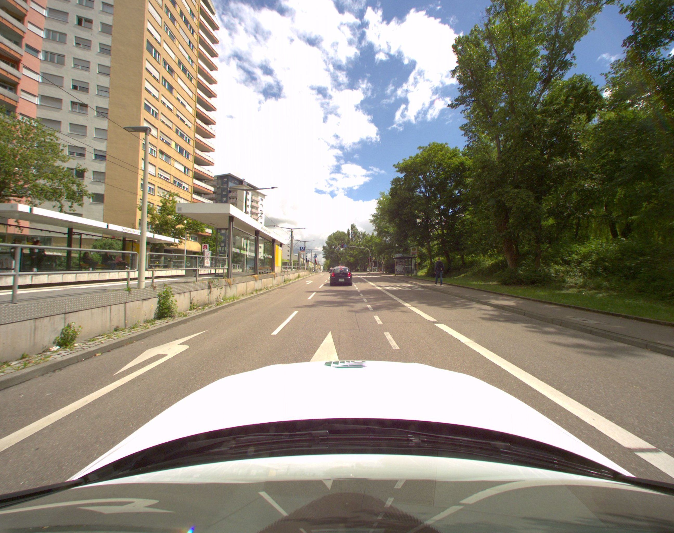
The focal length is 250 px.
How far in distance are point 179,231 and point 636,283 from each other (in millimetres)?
41357

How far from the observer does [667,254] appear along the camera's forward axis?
12250 mm

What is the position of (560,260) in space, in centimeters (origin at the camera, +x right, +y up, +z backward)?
(1354, 26, -1559)

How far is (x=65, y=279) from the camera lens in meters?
12.5

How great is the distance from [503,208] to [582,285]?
563cm

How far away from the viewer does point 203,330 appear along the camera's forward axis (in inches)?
240

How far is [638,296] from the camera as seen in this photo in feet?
33.9

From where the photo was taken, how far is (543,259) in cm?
1700

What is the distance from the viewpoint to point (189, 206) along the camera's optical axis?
10609 millimetres

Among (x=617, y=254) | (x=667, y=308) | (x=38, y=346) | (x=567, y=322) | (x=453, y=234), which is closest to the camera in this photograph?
(x=38, y=346)

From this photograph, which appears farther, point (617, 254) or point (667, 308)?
point (617, 254)

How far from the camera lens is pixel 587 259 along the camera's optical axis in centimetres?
1472

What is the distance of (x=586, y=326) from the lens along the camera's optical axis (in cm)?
575

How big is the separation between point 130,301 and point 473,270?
2648cm

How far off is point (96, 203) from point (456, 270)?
148 feet

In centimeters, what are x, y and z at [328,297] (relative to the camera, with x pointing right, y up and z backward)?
(-63, -154, -1212)

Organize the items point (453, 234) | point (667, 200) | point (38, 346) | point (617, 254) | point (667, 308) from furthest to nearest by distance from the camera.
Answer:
point (453, 234), point (617, 254), point (667, 200), point (667, 308), point (38, 346)

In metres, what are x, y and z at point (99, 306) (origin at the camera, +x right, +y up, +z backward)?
(-4.87, -0.82, -5.07)

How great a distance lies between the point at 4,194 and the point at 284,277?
2794 cm

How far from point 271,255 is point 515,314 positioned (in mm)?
14957

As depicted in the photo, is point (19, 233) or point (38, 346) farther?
point (19, 233)

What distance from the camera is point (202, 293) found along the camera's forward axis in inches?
347

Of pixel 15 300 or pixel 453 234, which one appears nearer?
pixel 15 300
